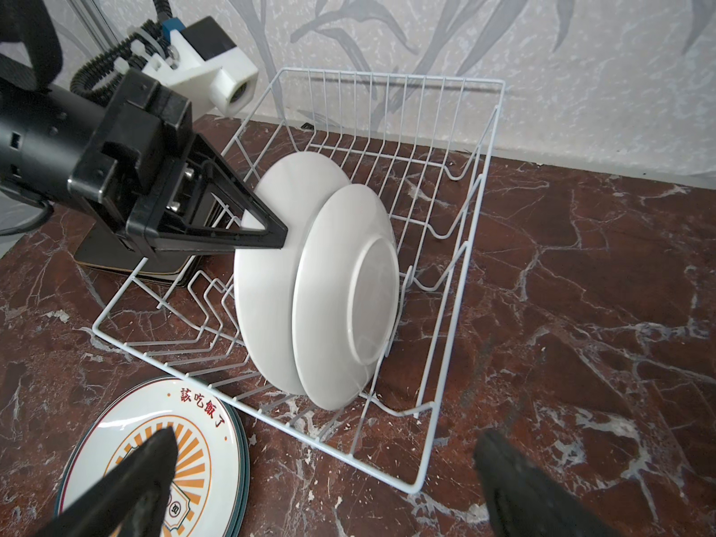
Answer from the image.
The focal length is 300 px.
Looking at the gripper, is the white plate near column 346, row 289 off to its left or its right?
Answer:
Confirmed: right.
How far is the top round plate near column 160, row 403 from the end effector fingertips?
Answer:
Roughly 13.3 inches.
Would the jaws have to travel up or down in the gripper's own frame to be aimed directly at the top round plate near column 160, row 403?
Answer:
Move down.
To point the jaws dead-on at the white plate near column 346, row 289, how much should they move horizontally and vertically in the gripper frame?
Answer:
It's 0.9 inches right and 1.6 inches down in the gripper's frame.
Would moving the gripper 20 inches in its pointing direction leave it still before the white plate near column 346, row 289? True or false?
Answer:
false
